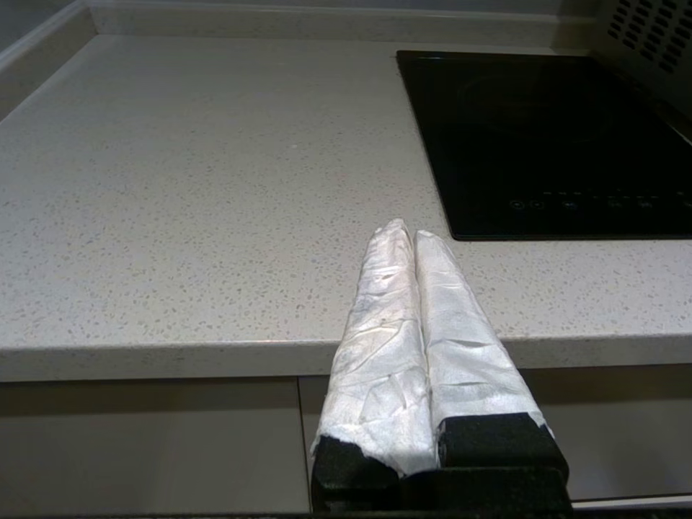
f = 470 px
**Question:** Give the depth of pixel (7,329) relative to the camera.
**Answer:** 32.2 cm

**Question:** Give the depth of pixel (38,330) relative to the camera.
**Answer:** 32.2 cm

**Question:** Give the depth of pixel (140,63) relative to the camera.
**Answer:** 64.5 cm

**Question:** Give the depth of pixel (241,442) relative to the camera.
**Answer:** 40.2 cm

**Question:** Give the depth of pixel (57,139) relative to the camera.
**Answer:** 49.5 cm

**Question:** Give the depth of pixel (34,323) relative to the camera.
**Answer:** 32.6 cm

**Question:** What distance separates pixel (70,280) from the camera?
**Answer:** 35.4 cm

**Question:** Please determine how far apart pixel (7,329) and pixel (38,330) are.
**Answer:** 2.0 cm

